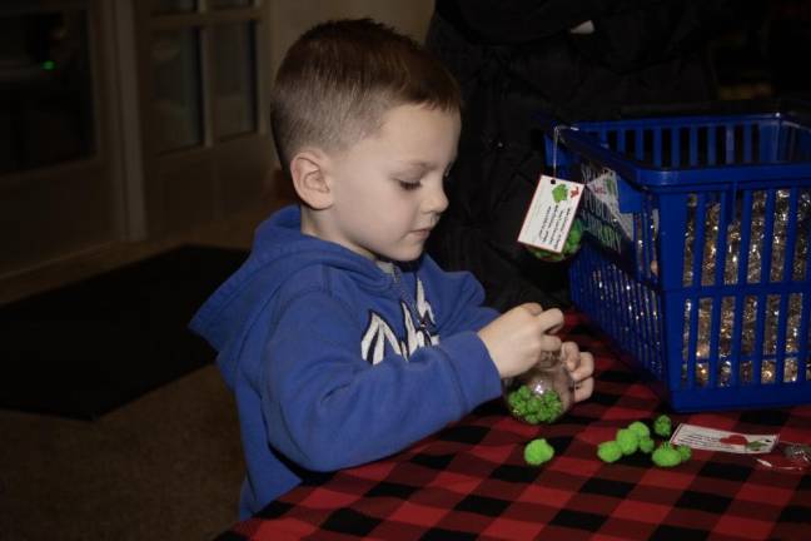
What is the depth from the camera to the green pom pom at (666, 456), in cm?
106.9
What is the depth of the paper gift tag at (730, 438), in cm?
113.1
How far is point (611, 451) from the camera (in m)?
1.082
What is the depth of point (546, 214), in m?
1.277
